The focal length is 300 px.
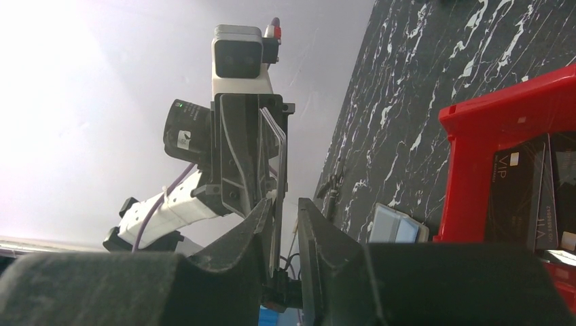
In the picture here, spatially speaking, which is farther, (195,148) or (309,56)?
(309,56)

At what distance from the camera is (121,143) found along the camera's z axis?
2.697ft

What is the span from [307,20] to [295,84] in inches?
6.36

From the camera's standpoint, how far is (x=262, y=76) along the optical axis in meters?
0.282

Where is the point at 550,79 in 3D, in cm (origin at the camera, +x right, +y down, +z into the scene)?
(14.2, -4.7, 15.8)

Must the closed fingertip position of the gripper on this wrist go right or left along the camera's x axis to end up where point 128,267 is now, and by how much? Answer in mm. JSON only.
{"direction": "left", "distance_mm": 16}

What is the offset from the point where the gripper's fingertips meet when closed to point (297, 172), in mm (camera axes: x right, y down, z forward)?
(30, 0, 747)

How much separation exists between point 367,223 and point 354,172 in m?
0.132

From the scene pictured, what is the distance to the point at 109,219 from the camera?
2.968ft

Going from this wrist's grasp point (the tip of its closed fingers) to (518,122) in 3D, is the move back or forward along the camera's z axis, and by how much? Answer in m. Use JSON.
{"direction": "forward", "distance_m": 0.059}

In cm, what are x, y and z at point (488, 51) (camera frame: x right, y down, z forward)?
(21.3, -12.1, 30.9)

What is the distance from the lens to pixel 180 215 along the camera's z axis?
0.433 m

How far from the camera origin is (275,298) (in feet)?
2.016

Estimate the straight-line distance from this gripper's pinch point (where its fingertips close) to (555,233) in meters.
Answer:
0.187

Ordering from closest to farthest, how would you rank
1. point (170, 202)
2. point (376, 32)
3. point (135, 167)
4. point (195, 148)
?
1. point (195, 148)
2. point (170, 202)
3. point (376, 32)
4. point (135, 167)

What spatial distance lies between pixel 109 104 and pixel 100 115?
0.144ft

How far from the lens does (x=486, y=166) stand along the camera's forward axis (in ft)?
0.873

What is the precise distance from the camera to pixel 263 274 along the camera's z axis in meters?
0.119

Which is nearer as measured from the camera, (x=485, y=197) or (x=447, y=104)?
(x=485, y=197)

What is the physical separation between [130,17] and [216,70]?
0.606 meters

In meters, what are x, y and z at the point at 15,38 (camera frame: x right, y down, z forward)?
(-0.660, -0.308, 0.705)

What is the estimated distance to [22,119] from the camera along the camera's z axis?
0.774 m

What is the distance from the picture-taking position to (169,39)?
734 mm

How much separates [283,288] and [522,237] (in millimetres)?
502

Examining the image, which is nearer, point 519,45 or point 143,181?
point 519,45

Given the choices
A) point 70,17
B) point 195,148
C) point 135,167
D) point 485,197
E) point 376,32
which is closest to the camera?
point 485,197

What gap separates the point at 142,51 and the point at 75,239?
24.78 inches
